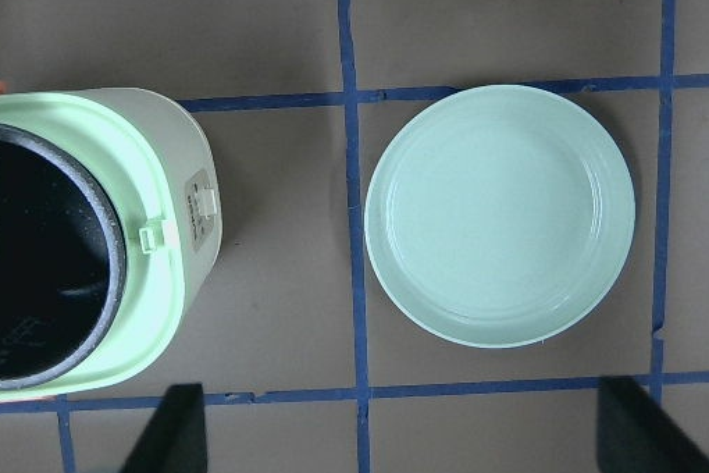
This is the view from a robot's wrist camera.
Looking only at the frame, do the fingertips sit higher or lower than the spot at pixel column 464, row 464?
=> In the frame, the fingertips appear higher than the spot at pixel column 464, row 464.
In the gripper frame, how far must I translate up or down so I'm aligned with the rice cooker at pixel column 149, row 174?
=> 3.5 centimeters up in the tool frame.
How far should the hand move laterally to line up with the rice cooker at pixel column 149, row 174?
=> It comes to 11.6 centimeters to the left.
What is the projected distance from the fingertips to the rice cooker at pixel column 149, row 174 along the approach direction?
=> 17.8 centimeters in the pointing direction.
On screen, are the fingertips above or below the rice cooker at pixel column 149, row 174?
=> The fingertips appear below the rice cooker at pixel column 149, row 174 in the frame.
